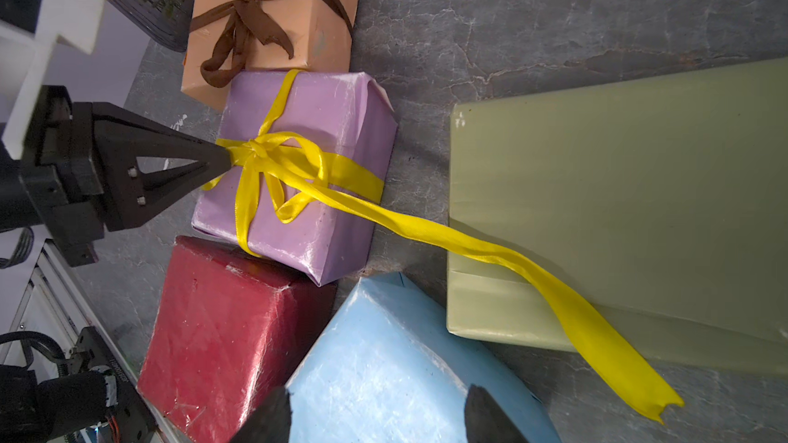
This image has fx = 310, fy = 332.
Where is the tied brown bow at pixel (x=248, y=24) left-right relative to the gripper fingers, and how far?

Left: 11.4 cm

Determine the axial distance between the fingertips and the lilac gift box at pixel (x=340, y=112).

15.8 cm

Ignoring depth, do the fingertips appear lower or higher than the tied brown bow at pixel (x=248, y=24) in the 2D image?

Lower

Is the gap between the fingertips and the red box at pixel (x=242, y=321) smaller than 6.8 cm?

No

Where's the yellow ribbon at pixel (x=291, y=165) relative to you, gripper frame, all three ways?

Left: 6.0 cm / up: 3.0 cm / forward: 15.0 cm

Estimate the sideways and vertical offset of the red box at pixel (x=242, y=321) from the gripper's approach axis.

Left: 10.0 cm / down: 6.9 cm

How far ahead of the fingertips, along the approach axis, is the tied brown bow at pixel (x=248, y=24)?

25.7 cm

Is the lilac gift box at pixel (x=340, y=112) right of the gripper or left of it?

Left

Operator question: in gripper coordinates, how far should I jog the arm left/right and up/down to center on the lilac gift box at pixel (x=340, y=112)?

Left: 2.5 cm / up: 6.2 cm

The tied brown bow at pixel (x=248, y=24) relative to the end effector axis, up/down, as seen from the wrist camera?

Up: 11.9 cm

